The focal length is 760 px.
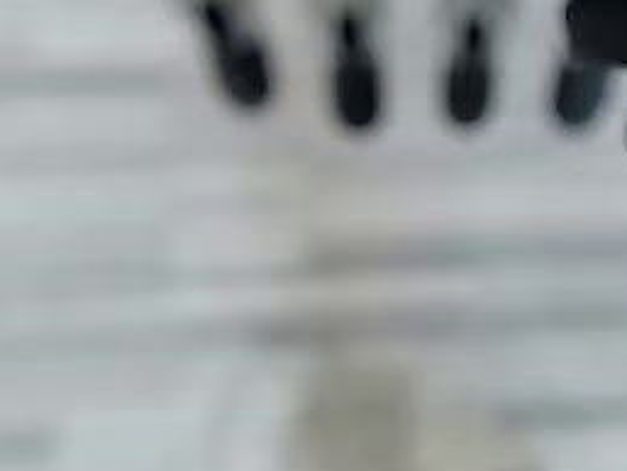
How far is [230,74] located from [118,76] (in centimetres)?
51.8

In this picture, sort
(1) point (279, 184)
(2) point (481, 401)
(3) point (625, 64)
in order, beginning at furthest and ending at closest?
(1) point (279, 184) > (2) point (481, 401) > (3) point (625, 64)

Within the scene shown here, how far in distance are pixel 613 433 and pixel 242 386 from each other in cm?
26.9

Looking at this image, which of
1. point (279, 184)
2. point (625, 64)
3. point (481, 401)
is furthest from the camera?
point (279, 184)

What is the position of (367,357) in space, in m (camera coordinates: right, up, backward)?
(0.040, -0.090, -0.559)

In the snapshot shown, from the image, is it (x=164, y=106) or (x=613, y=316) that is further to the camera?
(x=164, y=106)

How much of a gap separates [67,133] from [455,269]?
32.8 cm

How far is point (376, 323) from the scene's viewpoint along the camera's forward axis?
0.567 m

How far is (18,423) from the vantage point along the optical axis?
0.573 metres

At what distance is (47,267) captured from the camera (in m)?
0.614

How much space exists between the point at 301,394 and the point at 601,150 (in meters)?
0.306

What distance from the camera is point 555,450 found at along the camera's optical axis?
0.518 metres

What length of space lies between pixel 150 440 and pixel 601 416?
32.0 cm

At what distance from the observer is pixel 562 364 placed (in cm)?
53.8

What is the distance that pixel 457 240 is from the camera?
0.583 metres

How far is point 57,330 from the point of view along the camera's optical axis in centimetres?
59.4

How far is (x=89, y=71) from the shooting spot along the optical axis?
2.217 ft

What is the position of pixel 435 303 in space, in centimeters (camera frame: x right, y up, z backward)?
(9.2, -5.2, -56.7)

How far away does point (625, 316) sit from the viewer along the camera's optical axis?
0.545 m

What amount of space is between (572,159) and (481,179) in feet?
0.249

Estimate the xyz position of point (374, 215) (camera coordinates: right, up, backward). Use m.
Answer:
(0.049, 0.015, -0.599)

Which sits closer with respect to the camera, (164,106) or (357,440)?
(357,440)
